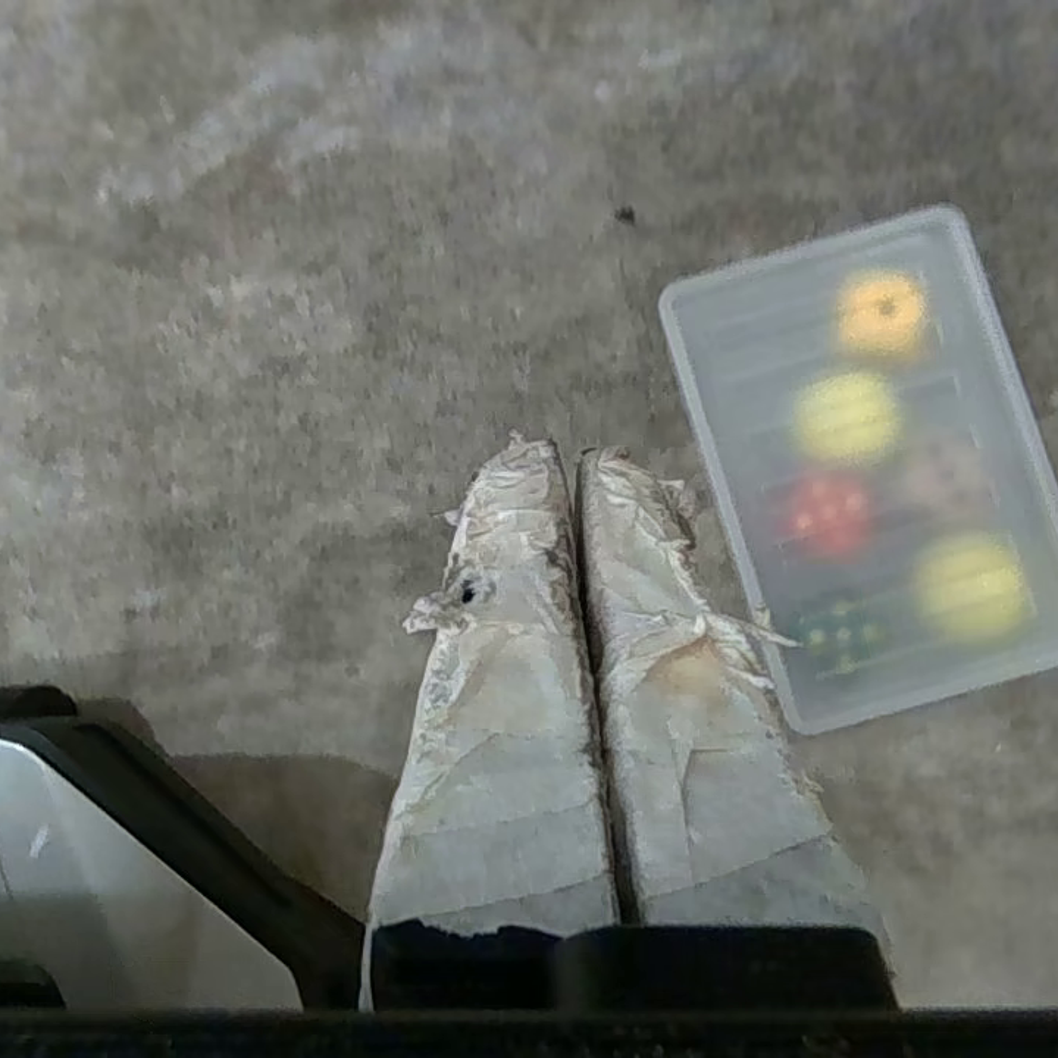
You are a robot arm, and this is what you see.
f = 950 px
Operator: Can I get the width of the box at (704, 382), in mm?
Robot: That'd be about 188 mm.
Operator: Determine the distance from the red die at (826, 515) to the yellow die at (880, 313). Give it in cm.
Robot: I get 12.6 cm.
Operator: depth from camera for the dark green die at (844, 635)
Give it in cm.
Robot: Maybe 56.1 cm.
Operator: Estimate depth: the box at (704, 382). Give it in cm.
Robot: The depth is 56.2 cm.
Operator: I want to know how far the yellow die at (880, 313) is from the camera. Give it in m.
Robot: About 0.566 m.
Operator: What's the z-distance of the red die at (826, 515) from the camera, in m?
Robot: I'd estimate 0.567 m.
